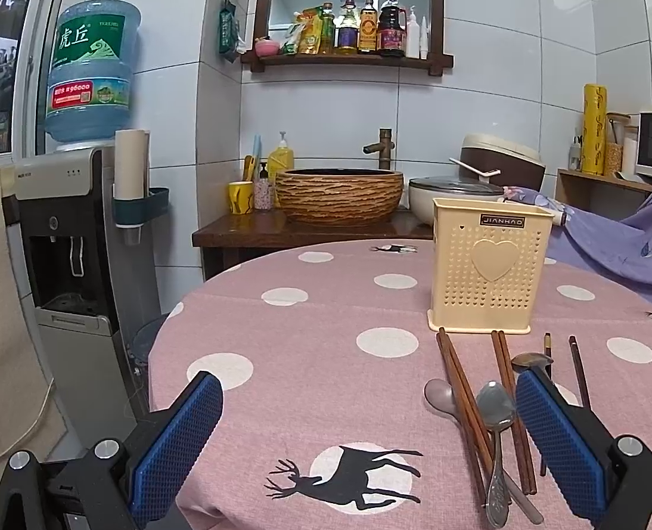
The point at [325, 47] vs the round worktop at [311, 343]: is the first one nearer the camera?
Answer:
No
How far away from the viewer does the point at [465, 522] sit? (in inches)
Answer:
Roughly 7 in.
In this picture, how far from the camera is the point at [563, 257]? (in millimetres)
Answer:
About 804 mm.
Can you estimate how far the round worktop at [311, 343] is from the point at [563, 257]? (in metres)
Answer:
About 0.75 m apart.
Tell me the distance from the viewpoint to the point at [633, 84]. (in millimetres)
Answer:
It's 878 mm away.
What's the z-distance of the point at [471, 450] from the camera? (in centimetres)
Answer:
23 cm.
